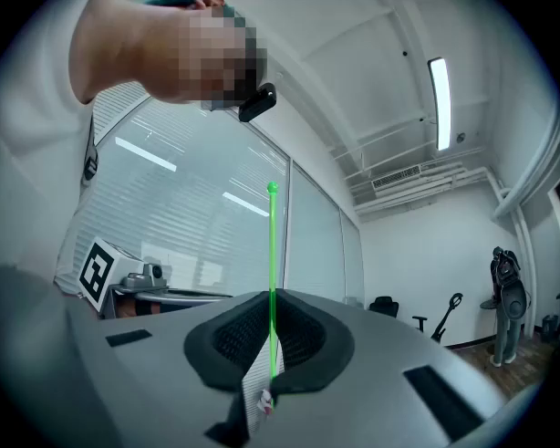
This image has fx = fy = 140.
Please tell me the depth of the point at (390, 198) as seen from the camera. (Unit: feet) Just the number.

7.0

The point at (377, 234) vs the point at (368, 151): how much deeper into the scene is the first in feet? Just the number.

1.5

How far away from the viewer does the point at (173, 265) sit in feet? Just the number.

1.5

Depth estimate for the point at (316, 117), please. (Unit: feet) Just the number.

5.9

